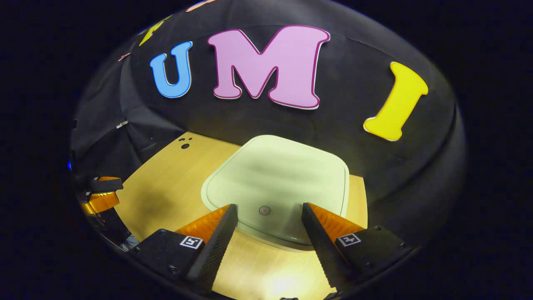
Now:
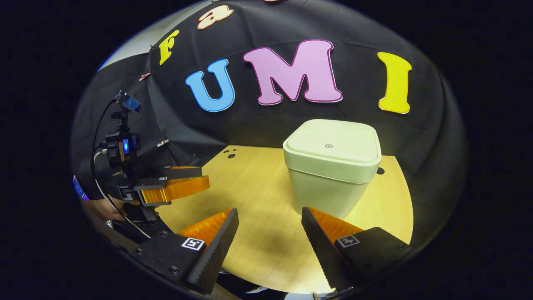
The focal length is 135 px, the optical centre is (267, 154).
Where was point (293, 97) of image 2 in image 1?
[254, 94]
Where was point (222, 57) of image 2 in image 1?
[188, 39]
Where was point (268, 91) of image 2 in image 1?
[226, 82]
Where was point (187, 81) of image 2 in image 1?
[151, 63]
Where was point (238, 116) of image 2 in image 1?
[194, 105]
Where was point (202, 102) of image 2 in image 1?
[160, 86]
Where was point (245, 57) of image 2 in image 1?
[210, 40]
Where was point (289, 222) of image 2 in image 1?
hidden
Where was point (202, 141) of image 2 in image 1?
[161, 124]
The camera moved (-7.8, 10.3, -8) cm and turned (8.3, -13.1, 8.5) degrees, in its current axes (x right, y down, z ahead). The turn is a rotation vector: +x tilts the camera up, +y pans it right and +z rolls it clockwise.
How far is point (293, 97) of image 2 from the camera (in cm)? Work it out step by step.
In image 1: (254, 94)
Lens distortion: too large to triangulate
Estimated depth ≈ 47.9 cm
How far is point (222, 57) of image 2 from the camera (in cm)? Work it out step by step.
In image 1: (188, 39)
Lens distortion: too large to triangulate
Estimated depth ≈ 42.6 cm
